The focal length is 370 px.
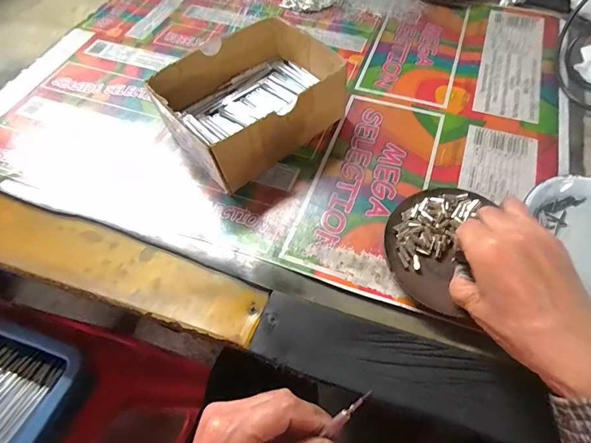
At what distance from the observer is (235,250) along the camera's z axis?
0.33 metres

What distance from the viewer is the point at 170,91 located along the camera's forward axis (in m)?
0.38

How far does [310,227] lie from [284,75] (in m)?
0.19

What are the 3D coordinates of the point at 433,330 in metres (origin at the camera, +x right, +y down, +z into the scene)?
(0.109, 0.085, 0.290)

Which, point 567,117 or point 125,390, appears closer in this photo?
point 567,117

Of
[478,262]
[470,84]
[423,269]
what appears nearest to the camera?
[478,262]

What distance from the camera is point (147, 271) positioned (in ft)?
1.09

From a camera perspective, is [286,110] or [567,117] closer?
[286,110]

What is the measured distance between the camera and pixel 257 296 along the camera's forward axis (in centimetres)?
31.4

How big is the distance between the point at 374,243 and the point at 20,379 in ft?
1.26

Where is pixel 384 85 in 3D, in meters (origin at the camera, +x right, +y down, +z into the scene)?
(0.107, -0.163, 0.426)

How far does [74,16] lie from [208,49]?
309 mm

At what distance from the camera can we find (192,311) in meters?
0.31

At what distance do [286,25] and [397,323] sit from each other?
0.32 meters

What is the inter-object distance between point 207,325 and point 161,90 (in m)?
0.23

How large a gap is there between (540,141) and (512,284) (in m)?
0.23

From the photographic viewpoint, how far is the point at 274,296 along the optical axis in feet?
1.00

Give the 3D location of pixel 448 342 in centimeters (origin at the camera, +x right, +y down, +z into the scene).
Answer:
(11.8, 9.2, 28.2)

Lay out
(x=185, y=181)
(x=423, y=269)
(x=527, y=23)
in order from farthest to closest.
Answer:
(x=527, y=23), (x=185, y=181), (x=423, y=269)

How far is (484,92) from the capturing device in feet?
1.33

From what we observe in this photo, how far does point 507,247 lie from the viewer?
22.2cm

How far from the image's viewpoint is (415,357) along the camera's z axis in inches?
10.77
